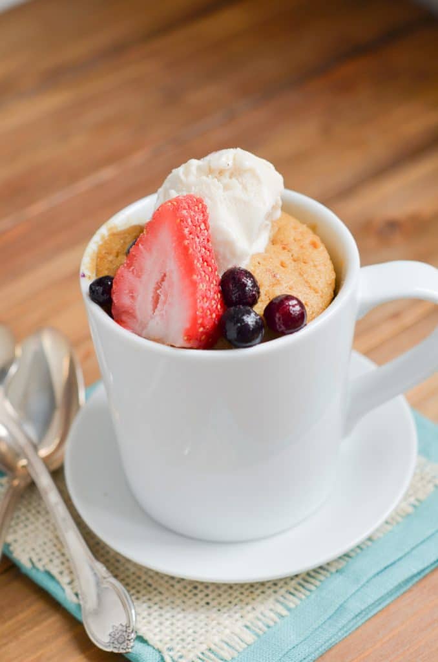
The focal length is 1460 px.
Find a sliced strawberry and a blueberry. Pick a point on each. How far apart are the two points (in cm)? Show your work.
Sliced strawberry: pixel (171, 278), depth ≈ 40.4 cm
Blueberry: pixel (242, 326), depth ≈ 39.8 cm
Gap across the image ≈ 2.4 cm
Depth gap = 40.4 - 39.8 = 0.6 cm
Total distance = sqrt(gap across the image^2 + depth gap^2) = sqrt(2.4^2 + 0.6^2) = 2.5 cm
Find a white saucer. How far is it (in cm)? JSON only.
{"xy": [255, 559], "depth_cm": 44.5}
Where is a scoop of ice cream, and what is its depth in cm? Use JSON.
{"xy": [230, 200], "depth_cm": 42.2}
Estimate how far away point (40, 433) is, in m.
0.51
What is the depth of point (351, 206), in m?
0.61
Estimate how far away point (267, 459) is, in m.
0.43
